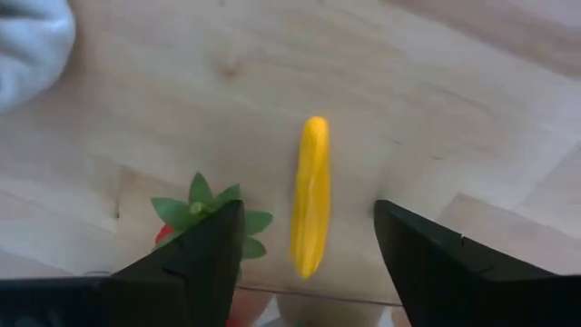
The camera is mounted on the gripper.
Which direction in the image should the cloth seen at (37, 21) move to be in line with the gripper? Say right or left.
right

In this photo, with respect to the yellow banana seen at (313, 173), does the cloth seen at (37, 21) appear left or right?
left

On screen, must the yellow banana seen at (313, 173) move down or up to reach the cloth seen at (37, 21)?
up

